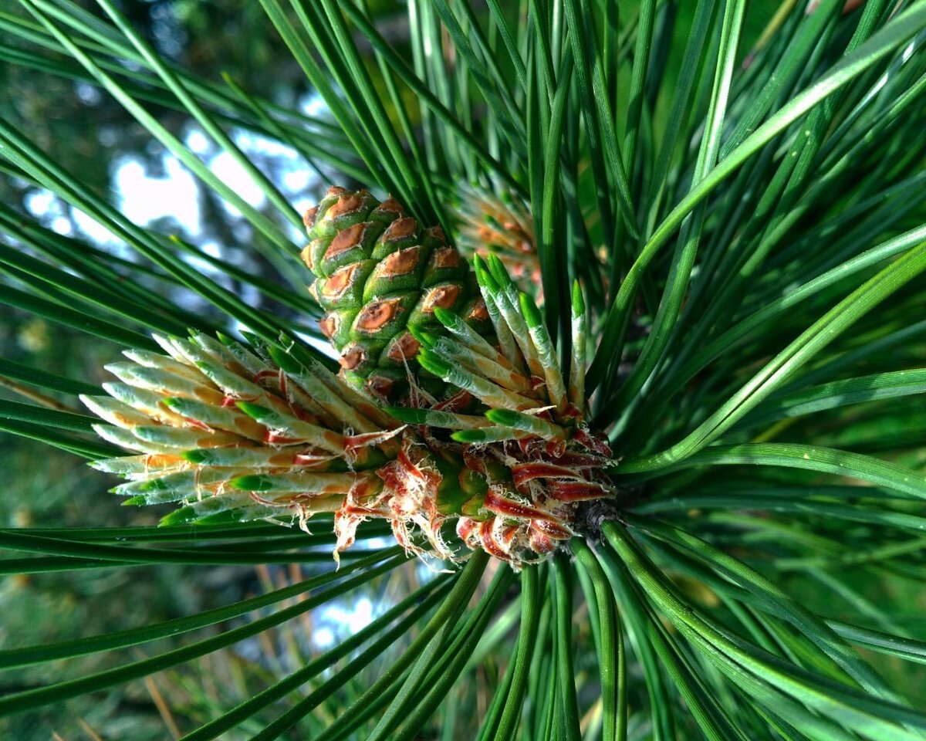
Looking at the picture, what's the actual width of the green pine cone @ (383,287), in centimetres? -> I'd put it at 2.4 cm.
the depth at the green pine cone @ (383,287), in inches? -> The green pine cone @ (383,287) sits about 5.7 in away.
